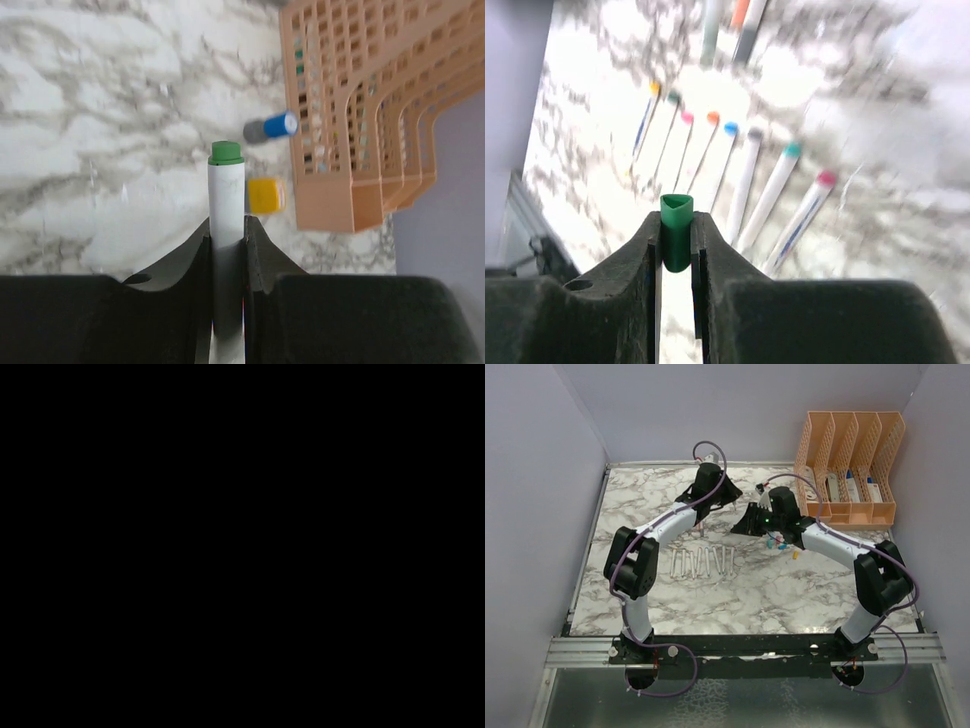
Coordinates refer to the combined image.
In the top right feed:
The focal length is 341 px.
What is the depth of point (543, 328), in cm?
3.3
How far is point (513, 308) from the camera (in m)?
0.03
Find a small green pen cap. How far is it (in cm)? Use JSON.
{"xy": [676, 226], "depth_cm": 13.0}
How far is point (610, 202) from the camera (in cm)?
43.8
